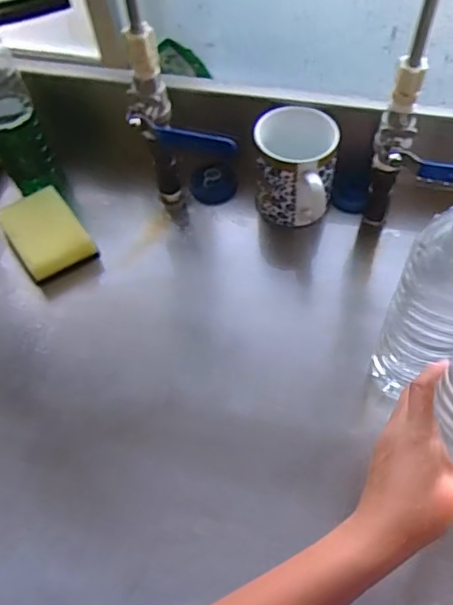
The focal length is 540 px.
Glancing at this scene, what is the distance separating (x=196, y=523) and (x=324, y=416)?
0.519 feet

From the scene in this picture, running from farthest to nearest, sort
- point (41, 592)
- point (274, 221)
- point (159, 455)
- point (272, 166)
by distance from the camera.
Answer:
point (274, 221) → point (272, 166) → point (159, 455) → point (41, 592)

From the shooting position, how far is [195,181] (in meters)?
0.680

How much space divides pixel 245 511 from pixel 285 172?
0.349 metres

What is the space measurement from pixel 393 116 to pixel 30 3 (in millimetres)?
387

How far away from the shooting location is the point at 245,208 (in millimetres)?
713

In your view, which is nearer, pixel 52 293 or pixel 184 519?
pixel 184 519

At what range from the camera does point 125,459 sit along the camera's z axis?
51.4 centimetres

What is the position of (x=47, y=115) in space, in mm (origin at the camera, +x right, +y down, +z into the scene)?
(-221, -229, 736)

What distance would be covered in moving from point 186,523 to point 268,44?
545 mm

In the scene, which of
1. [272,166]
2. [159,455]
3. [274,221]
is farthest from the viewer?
[274,221]

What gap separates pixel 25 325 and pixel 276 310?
0.293 meters

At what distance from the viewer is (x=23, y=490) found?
498mm

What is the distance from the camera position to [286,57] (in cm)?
68.0

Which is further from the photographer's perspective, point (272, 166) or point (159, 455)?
point (272, 166)

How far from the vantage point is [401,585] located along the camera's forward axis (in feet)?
1.427

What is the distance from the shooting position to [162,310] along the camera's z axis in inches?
25.18

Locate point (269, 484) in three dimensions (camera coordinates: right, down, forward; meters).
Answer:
(0.041, 0.173, 0.496)

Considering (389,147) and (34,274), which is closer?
(389,147)

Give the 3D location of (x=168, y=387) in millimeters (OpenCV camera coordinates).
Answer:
(-58, 89, 556)

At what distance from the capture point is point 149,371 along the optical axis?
0.567 m

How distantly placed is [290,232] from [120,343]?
242 mm

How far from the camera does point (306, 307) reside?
696 mm
